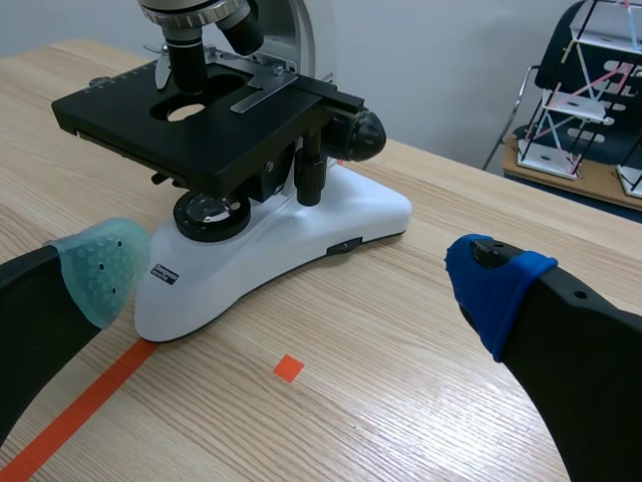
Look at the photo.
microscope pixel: x=251, y=171
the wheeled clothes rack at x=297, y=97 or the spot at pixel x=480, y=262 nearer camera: not in view
